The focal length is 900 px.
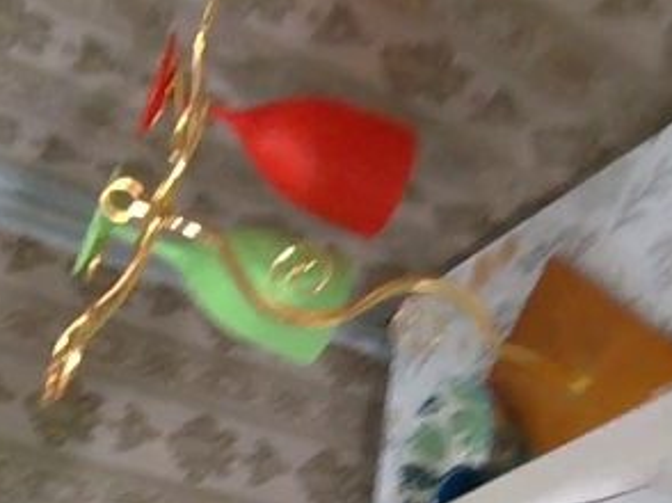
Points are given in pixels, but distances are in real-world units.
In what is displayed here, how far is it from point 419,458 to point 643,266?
23.3 cm

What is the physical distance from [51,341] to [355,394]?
1.043 ft

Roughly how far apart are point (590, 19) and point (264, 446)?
0.523 meters

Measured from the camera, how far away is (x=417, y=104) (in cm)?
69.1

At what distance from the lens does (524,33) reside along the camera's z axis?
0.613 m

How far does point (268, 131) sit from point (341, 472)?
456 mm

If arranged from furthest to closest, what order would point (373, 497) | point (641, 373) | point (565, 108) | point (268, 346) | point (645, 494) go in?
point (373, 497)
point (565, 108)
point (268, 346)
point (641, 373)
point (645, 494)

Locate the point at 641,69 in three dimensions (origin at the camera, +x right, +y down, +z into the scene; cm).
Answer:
(21.1, -12.5, 61.9)

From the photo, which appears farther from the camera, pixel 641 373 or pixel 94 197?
pixel 94 197

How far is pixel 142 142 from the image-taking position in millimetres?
792

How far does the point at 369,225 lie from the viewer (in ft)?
2.011

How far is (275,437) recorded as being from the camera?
0.908 m

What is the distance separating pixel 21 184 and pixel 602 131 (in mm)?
524

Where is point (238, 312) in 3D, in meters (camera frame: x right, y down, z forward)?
(-0.064, 0.041, 0.599)

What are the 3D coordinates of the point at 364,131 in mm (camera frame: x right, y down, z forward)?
(20, -77, 600)

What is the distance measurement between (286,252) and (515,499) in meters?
0.303

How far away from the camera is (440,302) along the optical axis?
0.864 m

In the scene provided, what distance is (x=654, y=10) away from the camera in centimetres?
57.5

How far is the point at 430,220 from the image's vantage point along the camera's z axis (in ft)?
2.707

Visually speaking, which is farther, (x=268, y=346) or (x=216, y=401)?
(x=216, y=401)

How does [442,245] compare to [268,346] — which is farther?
[442,245]

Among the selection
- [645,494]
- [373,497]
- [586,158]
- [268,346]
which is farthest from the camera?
[373,497]

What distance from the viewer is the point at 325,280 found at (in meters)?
0.538
